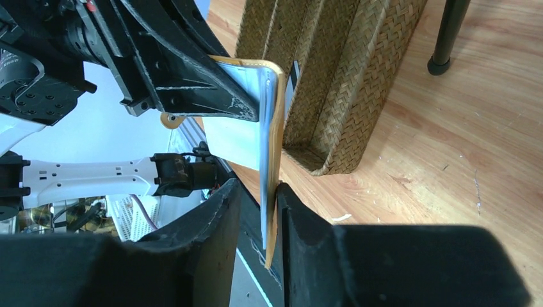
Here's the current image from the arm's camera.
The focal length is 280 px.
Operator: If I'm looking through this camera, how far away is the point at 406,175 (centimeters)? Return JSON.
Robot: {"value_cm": 29.9}
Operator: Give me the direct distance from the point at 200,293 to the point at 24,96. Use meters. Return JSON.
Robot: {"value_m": 0.277}
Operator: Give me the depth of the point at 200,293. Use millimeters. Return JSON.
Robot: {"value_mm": 70}
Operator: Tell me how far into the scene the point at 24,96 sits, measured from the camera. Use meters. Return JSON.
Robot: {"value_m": 0.241}
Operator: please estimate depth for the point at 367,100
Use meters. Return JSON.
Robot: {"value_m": 0.293}
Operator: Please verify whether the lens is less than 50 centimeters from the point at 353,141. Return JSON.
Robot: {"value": true}
